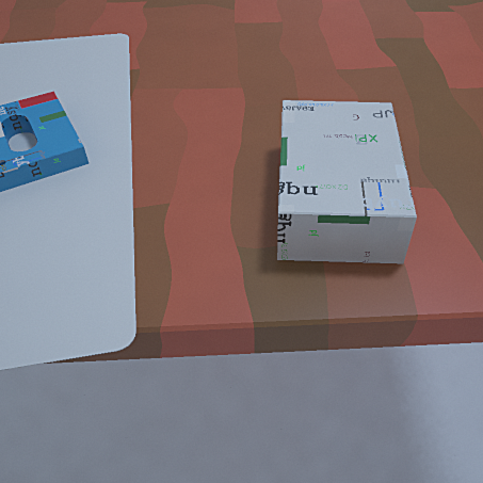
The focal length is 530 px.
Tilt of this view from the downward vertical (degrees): 43°
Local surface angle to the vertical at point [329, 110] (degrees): 90°
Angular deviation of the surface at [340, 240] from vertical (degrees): 0°
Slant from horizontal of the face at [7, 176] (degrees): 89°
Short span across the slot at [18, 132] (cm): 1.8 centimetres
